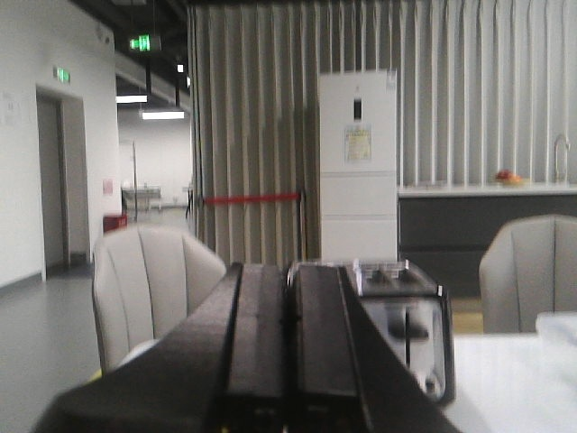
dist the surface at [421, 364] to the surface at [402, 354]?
The distance is about 3.0 centimetres.
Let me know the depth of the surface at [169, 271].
The camera is 157.3 centimetres from the surface at [169, 271].
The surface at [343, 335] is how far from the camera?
It's 8.6 centimetres away.
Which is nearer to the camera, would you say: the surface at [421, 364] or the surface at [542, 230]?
The surface at [421, 364] sits closer.
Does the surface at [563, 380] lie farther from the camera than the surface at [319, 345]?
Yes.
